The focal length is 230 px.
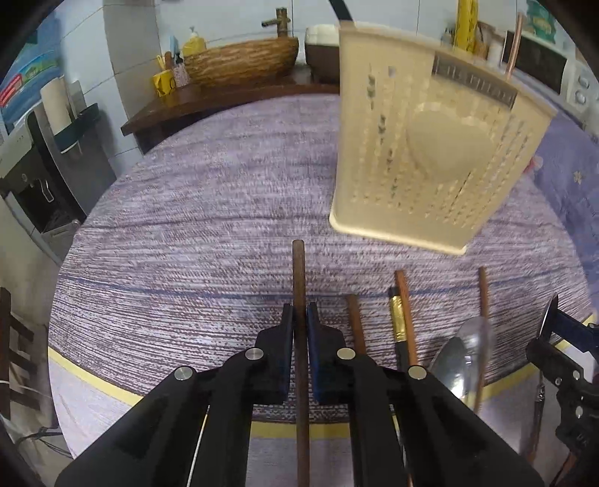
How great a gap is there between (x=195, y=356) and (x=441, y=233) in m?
0.207

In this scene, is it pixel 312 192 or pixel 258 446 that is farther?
pixel 312 192

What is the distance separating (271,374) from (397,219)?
0.145m

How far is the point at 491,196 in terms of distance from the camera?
117mm

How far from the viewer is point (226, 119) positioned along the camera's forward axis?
34.6cm

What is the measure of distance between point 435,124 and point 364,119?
0.133 feet

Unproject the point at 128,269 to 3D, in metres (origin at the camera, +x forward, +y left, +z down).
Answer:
(0.171, 0.161, 0.016)

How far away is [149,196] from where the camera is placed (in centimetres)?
22.8

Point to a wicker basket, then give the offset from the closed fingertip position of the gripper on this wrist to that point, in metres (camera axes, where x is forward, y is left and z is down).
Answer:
[243, 64], offset (0.328, 0.154, -0.546)

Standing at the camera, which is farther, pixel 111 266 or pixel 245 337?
pixel 111 266

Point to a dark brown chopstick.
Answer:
(298,277)

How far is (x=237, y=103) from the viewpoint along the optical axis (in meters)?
0.515

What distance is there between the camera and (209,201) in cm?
21.7

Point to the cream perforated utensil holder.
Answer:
[423,157]

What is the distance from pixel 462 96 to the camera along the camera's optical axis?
0.244 feet

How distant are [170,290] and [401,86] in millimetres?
206

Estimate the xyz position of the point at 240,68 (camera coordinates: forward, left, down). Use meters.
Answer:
(0.467, 0.165, -0.503)

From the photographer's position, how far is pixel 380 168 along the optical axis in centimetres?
13.4

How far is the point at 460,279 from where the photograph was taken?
16.1 centimetres

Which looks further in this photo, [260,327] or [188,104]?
[188,104]
